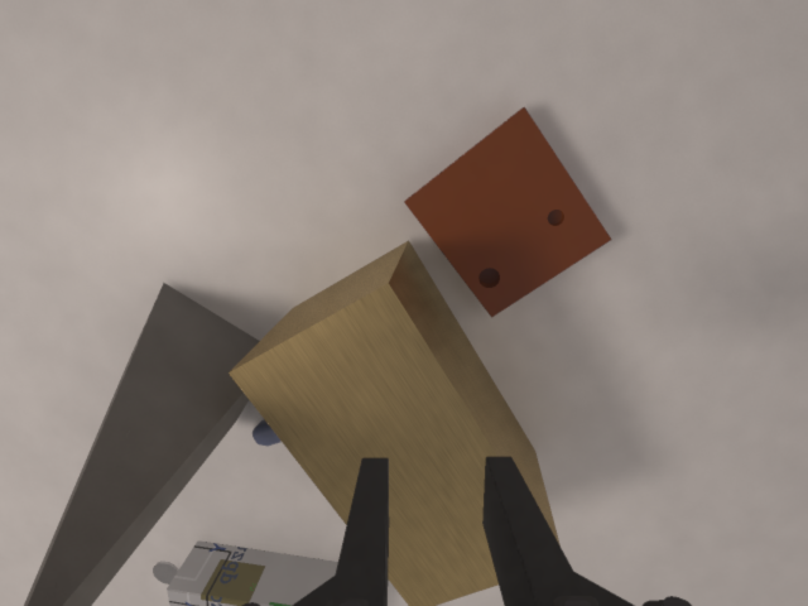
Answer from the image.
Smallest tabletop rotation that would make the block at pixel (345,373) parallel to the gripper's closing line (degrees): 59 degrees
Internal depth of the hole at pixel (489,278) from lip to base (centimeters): 0.8 cm
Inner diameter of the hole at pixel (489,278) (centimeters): 1.1 cm
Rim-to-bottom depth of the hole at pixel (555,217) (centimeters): 0.5 cm
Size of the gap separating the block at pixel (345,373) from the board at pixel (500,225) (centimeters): 1.2 cm
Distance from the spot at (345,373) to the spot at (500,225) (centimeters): 10.4 cm
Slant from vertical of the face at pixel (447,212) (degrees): 90 degrees
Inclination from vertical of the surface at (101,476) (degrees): 0 degrees
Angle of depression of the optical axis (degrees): 70 degrees
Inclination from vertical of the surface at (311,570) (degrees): 0 degrees
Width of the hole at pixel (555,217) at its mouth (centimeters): 0.8 cm
